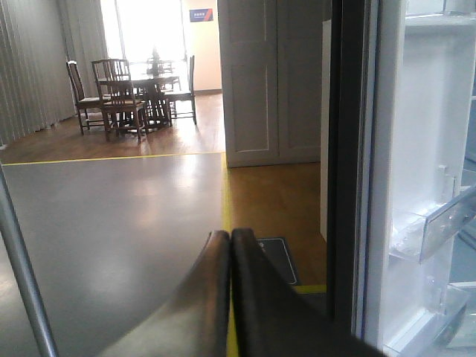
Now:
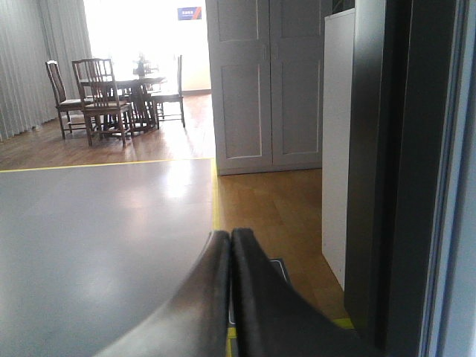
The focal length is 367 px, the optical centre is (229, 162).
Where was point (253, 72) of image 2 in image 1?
[261, 71]
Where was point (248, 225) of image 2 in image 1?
[255, 210]
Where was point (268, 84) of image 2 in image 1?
[275, 82]
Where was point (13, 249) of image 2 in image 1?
[45, 228]
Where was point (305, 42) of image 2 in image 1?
[309, 44]
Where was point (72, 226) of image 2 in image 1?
[96, 210]
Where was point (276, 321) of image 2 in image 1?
on the gripper
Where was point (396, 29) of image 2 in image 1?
[336, 41]
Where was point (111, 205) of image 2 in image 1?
[130, 193]
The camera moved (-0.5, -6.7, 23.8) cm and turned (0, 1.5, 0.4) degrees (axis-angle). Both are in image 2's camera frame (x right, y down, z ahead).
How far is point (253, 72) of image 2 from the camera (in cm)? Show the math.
Same point in image 1: (261, 71)
Lens distortion: small
With the camera's turn undone = (261, 71) rotated by (0, -1.5, -0.4) degrees = (251, 71)
Shift in x = 251 - 253 = -2 px, too small to triangulate
Estimated depth ≈ 298.2 cm
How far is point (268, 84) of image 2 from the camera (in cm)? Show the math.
Same point in image 1: (275, 82)
Lens distortion: small
With the camera's turn undone = (275, 82) rotated by (0, -1.5, -0.4) degrees = (265, 82)
Shift in x = 265 - 268 = -3 px, too small to triangulate
Estimated depth ≈ 301.6 cm
